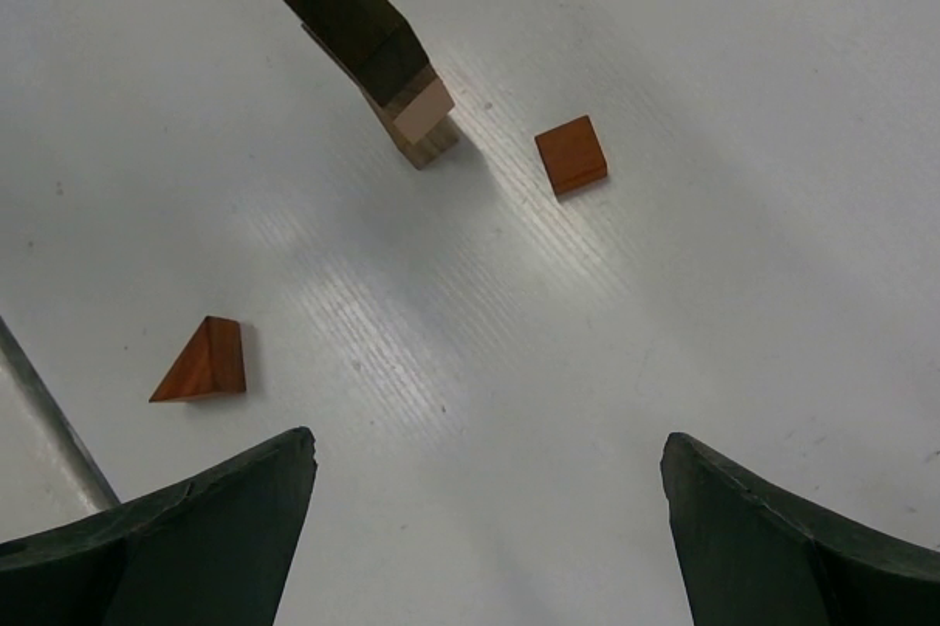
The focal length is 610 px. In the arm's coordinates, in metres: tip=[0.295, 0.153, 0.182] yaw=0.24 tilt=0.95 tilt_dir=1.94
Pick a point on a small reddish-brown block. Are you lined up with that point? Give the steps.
Small reddish-brown block: at (569, 147)
Going straight down, the gripper lands at: (563, 424)
Gap right in the image ≈ 0.007 m
Gap up in the image ≈ 0.140 m
Image right, in the arm's axes = (cos(yaw), sin(yaw)) = (cos(0.24), sin(0.24)) = (0.971, 0.238)
Image up, in the arm's axes = (-sin(yaw), cos(yaw)) = (-0.238, 0.971)
Move = gap right · image right + gap up · image up = 0.007 · (0.971, 0.238) + 0.140 · (-0.238, 0.971) = (-0.027, 0.138) m
Target = tip + move = (0.295, 0.153) + (-0.027, 0.138) = (0.268, 0.291) m
Length of the move = √((-0.027)² + 0.138²) = 0.141 m
Lined up (within 0.02 m)? 0.141 ≥ 0.02, so no
